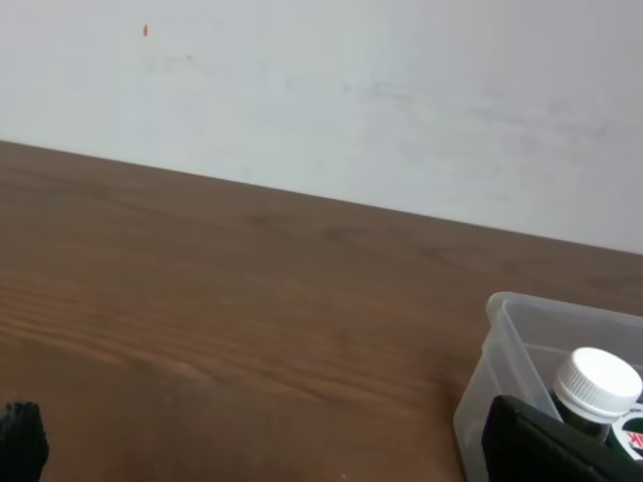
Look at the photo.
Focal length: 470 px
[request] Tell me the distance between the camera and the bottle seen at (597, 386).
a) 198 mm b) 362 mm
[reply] a
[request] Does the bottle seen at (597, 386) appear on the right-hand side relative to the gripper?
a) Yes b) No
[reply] a
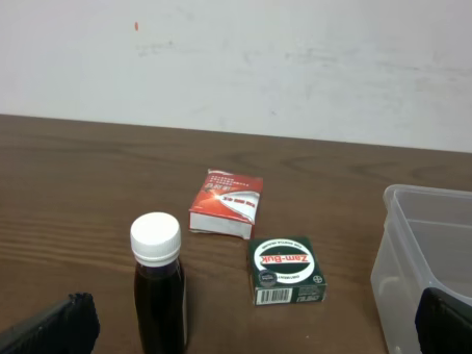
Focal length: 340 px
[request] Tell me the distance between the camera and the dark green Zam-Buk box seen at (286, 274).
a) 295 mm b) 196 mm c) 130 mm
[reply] a
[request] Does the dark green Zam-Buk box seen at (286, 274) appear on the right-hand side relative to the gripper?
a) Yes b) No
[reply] a
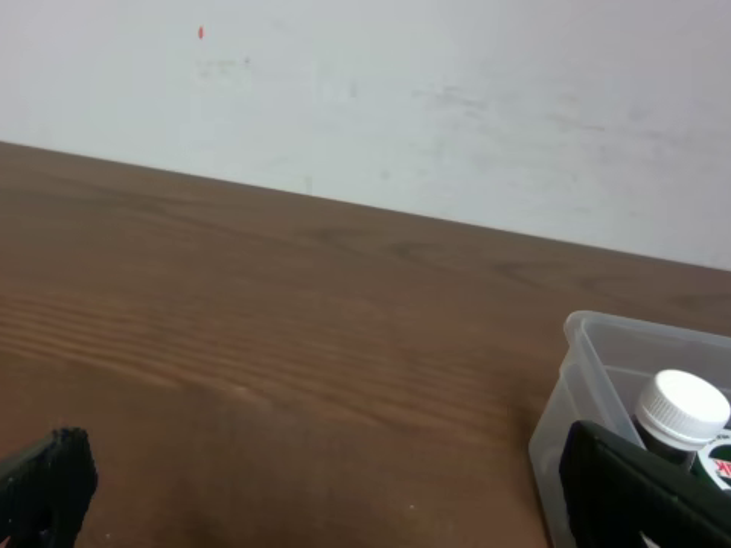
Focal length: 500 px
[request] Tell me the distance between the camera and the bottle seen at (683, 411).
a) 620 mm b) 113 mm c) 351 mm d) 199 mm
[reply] d
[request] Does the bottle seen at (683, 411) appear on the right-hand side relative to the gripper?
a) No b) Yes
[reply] b
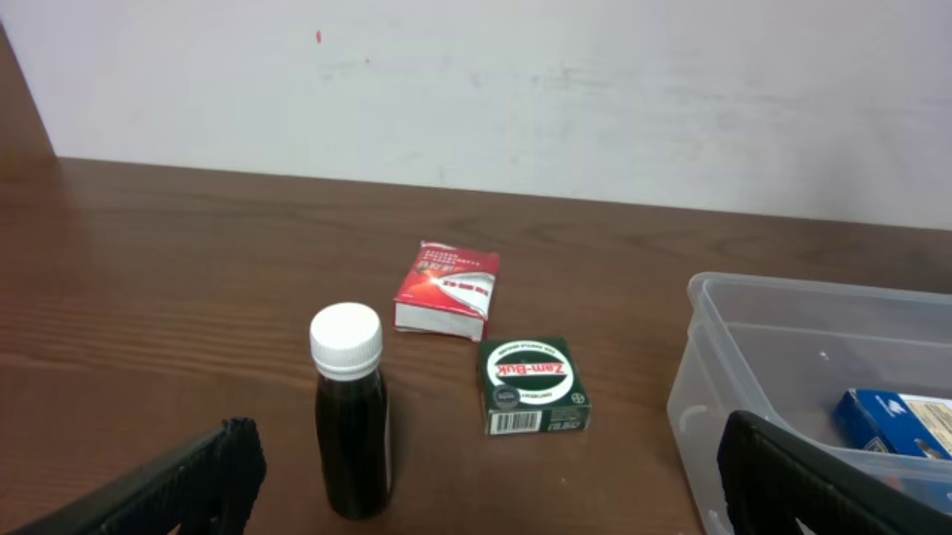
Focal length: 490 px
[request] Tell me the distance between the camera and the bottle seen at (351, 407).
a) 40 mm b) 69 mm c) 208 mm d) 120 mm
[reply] c
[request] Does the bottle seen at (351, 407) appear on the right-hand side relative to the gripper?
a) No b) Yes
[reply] a
